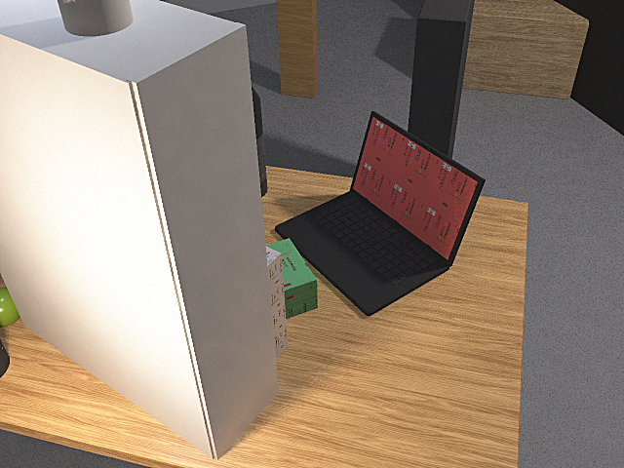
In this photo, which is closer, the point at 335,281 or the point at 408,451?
the point at 408,451

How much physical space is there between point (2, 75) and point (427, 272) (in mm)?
833

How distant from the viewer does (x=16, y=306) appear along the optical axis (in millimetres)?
1170

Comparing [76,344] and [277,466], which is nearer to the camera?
[277,466]

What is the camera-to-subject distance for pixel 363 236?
136.0 cm

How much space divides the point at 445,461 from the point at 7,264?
0.76m

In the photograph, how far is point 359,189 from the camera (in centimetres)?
145.8

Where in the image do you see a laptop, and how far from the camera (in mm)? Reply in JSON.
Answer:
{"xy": [389, 219], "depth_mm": 1399}

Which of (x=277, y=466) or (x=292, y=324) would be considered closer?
(x=277, y=466)

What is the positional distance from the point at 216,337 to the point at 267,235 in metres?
0.55

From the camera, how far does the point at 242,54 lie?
688 mm

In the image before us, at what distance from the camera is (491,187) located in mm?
2775

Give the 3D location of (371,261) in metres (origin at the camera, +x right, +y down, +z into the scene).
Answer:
(0.119, 0.055, 1.302)

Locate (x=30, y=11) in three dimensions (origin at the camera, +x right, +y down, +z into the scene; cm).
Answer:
(-30.8, -24.4, 71.7)

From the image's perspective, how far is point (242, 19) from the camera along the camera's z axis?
4.19 meters

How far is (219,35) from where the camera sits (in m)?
0.66

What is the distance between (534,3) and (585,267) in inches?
60.59

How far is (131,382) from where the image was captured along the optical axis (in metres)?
1.02
